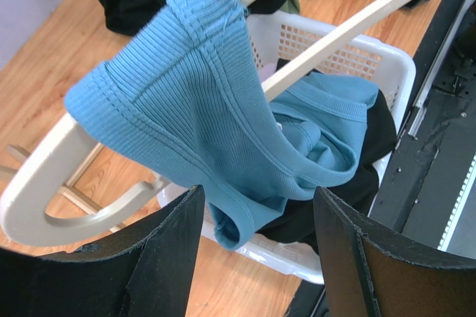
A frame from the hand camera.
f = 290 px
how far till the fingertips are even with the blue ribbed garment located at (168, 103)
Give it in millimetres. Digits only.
7
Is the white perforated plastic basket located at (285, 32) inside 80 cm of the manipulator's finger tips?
yes
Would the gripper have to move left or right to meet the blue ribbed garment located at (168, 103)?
left
